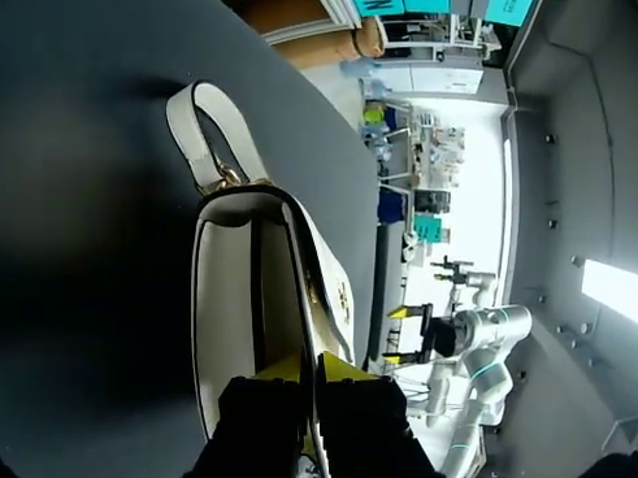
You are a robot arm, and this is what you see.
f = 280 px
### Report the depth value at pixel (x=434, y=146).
5.01 m

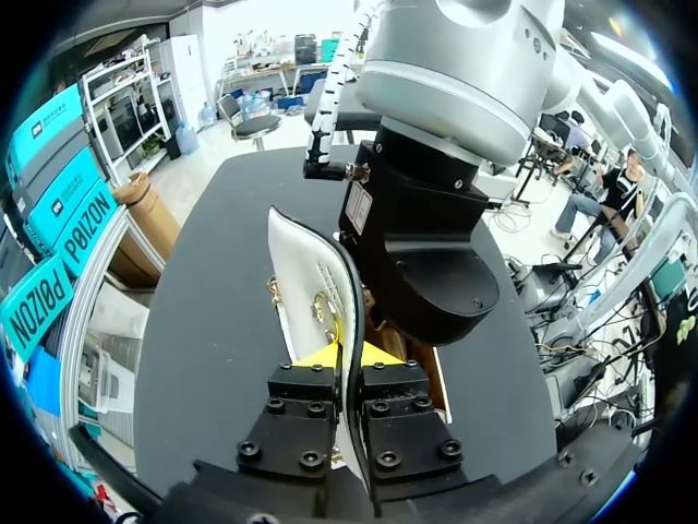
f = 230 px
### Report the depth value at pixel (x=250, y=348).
0.29 m

